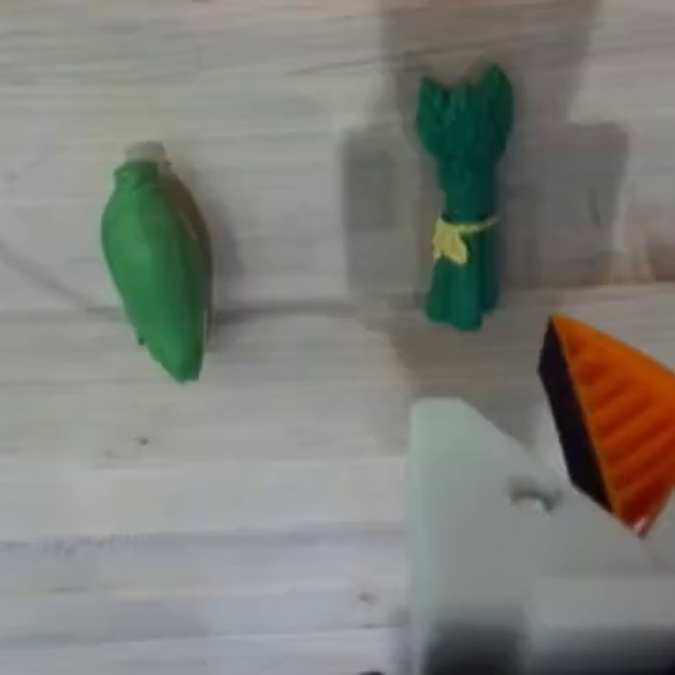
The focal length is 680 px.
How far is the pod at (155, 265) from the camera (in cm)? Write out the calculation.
Physical span ≈ 3.9 cm
Edges: (111, 280), (210, 247)
Span in the image = √((210 − 111)² + (280 − 247)²) = 104 px
Depth = focal length × physical span ÷ span in the image = 680 × 3.9 ÷ 104 = 25.5 cm
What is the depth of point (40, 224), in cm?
27.5
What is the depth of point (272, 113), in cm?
26.1
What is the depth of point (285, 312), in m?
0.295
